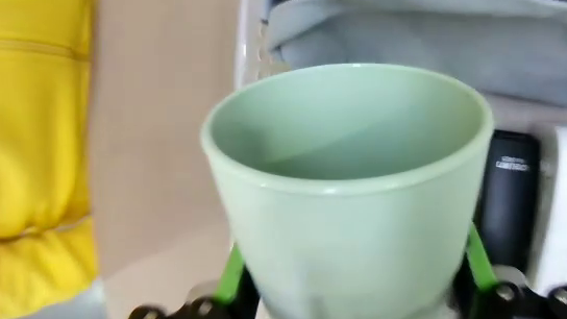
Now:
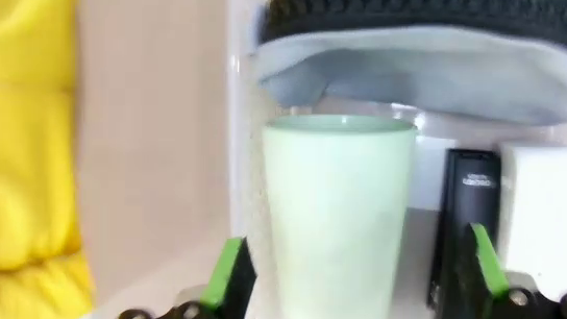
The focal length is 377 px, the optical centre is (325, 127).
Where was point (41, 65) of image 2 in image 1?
[53, 29]
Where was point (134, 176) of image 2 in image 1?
[140, 148]
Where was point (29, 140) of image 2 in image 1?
[35, 104]
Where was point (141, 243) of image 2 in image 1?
[142, 219]
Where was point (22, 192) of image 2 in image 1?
[24, 158]
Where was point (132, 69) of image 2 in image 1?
[146, 37]
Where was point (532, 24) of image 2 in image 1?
out of view
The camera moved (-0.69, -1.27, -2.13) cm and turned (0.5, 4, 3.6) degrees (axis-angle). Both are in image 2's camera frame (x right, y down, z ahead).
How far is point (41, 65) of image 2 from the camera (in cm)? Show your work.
In image 1: (53, 29)
Lens distortion: too large to triangulate
Depth ≈ 27.5 cm
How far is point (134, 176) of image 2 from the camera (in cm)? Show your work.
In image 1: (140, 148)
Lens distortion: too large to triangulate
Depth ≈ 31.1 cm
